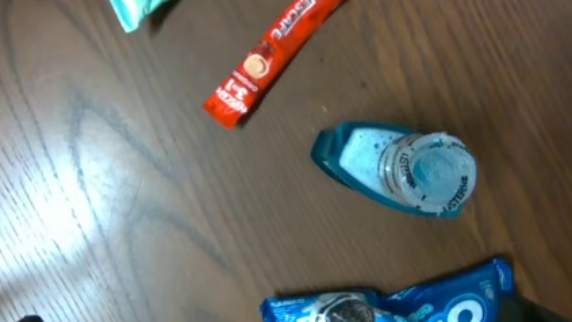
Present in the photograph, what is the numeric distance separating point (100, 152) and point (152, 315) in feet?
0.450

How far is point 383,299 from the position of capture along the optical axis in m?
0.340

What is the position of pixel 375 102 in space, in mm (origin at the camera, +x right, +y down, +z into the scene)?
(68, -45, 345)

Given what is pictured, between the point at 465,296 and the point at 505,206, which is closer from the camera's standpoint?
the point at 465,296

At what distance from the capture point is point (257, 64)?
0.329 meters

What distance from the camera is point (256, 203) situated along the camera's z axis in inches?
13.51

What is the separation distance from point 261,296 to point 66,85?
22.7 cm

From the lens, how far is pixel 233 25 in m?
0.341

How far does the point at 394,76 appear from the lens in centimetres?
34.6

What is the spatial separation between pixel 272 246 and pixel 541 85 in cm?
24.1

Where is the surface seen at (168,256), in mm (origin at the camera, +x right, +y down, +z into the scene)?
(-94, 76, 341)

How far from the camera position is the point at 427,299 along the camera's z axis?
1.070 ft

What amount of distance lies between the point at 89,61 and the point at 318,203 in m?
0.211

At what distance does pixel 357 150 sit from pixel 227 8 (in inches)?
7.42

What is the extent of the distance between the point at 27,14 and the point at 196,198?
19.6 cm

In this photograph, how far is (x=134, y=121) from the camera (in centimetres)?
33.9

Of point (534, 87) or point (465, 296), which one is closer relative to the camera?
point (465, 296)

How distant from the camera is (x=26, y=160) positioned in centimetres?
33.7

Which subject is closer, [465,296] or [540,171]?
[465,296]

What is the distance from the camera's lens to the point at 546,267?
0.352 metres

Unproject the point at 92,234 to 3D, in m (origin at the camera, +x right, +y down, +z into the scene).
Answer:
(-0.155, 0.059, 0.339)
